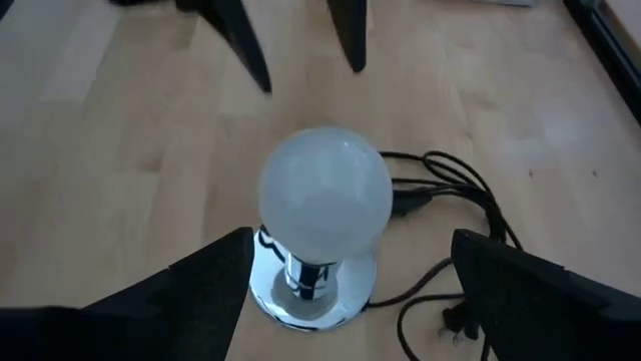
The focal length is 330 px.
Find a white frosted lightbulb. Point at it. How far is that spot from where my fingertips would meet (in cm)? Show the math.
Where the fingertips would meet: at (354, 238), depth ≈ 10.9 cm
White frosted lightbulb: at (326, 181), depth ≈ 12.9 cm
Forward = object depth − fingertip depth = 12.9 − 10.9 = 2.0 cm
Right of the fingertips ≈ -0.9 cm
Down from the fingertips ≈ -1.9 cm
Straight-line distance = √(forward² + right² + down²) = √(2.0² + (-0.9)² + (-1.9)²) = 2.9 cm
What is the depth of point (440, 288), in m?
0.260
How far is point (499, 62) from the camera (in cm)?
40.5
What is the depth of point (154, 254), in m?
0.250
